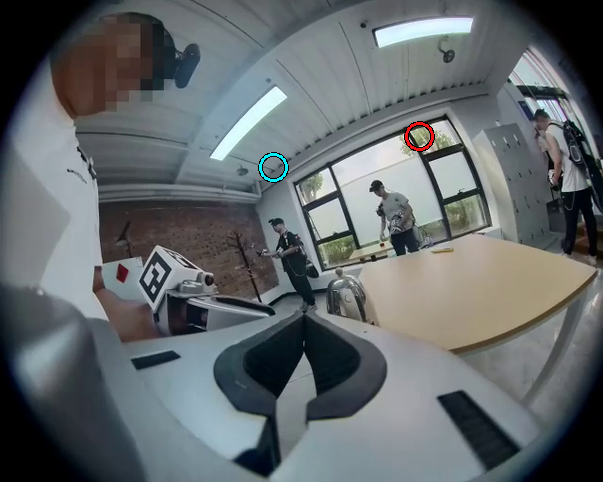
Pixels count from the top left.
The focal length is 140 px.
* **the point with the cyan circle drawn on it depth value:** 2.72 m
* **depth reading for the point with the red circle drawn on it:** 1.76 m
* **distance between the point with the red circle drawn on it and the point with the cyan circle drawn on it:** 2.87 m
